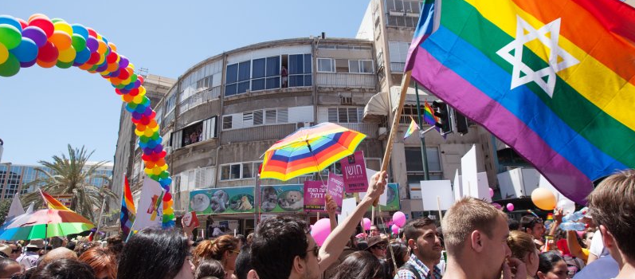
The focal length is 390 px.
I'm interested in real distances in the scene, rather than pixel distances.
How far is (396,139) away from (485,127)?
59.3 feet

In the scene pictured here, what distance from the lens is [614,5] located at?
3.80m

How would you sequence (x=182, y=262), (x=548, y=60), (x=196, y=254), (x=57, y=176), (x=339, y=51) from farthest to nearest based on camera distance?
(x=57, y=176), (x=339, y=51), (x=196, y=254), (x=548, y=60), (x=182, y=262)

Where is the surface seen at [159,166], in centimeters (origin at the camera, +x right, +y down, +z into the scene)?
(-366, 62, 906)

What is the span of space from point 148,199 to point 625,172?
7237mm

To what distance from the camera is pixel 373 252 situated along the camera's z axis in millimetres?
5230

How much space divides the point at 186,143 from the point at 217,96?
12.9 feet

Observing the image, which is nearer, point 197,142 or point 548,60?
point 548,60

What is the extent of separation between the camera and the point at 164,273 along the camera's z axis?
1.99 metres

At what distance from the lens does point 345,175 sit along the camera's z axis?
860cm

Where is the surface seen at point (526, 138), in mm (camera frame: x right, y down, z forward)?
(2127, -12, 3929)

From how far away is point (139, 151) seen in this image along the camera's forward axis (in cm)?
3427

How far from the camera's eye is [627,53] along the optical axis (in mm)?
3745

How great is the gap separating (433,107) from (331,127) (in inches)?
260

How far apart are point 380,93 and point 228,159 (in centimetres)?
976

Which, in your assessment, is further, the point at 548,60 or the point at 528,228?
the point at 528,228

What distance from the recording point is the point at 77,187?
3172 cm

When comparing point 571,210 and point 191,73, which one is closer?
point 571,210

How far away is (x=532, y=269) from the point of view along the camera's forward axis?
3112 mm

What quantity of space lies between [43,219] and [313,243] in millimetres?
9490

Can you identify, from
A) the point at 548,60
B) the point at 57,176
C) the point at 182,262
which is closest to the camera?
the point at 182,262

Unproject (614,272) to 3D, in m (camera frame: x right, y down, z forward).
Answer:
(1.88, 0.84, 2.41)

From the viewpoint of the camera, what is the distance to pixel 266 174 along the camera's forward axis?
9.51 meters
